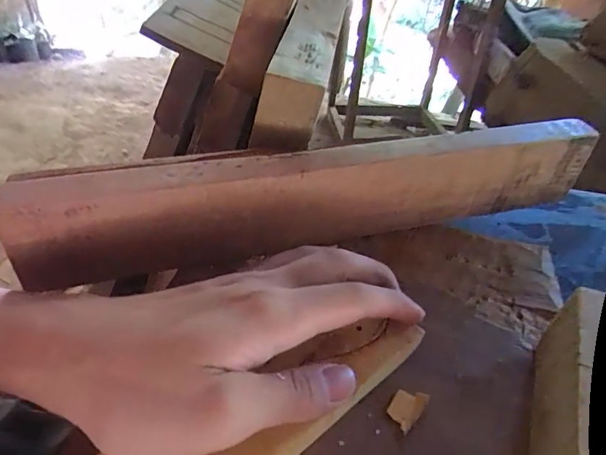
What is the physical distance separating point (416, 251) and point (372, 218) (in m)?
0.035

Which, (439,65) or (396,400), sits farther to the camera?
(439,65)

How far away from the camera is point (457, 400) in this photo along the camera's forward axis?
0.219m

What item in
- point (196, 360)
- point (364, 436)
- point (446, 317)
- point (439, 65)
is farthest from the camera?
point (439, 65)

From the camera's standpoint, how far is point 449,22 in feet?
5.907

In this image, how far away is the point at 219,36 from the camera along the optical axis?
59.4cm

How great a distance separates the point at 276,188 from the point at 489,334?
0.452 feet

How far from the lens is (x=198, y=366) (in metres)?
0.160

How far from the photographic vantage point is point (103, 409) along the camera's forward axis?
162 millimetres

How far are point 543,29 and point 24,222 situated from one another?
1765 millimetres

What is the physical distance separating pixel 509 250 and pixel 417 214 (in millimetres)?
62

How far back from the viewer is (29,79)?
2.305m

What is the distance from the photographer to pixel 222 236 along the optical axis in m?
0.253

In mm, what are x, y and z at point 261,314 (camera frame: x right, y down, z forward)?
(-16, 33, 176)

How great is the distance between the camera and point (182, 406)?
0.154m

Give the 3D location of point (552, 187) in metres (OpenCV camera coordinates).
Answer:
(0.170, -0.027, 0.321)

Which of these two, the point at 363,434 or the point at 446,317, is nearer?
the point at 363,434

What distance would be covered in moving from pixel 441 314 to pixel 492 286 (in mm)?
42

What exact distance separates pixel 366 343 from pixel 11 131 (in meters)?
1.917

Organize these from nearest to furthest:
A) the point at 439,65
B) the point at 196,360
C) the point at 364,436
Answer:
the point at 196,360, the point at 364,436, the point at 439,65

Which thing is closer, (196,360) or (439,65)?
(196,360)

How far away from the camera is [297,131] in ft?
0.964

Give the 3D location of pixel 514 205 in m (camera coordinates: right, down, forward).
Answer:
(0.147, -0.015, 0.325)
